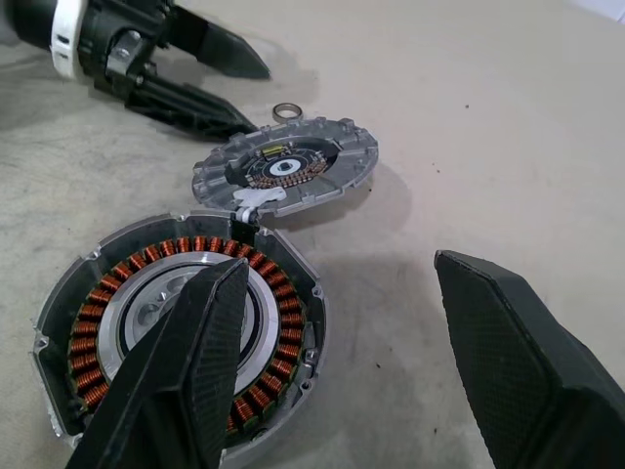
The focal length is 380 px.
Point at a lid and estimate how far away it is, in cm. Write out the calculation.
Location: (287, 168)
Edges: (193, 193), (377, 142)
Size in the image = sqrt((377 - 193)**2 + (193 - 142)**2) = 191 px
Actual size ~ 8.9 cm
Distance from the camera = focal length * actual size / size in the image = 380 * 8.9 / 191 = 17.7 cm
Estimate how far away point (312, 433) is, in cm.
12.4
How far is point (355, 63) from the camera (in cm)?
28.4
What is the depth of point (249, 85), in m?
0.254
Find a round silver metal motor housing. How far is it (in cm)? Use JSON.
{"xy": [152, 290], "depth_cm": 12.9}
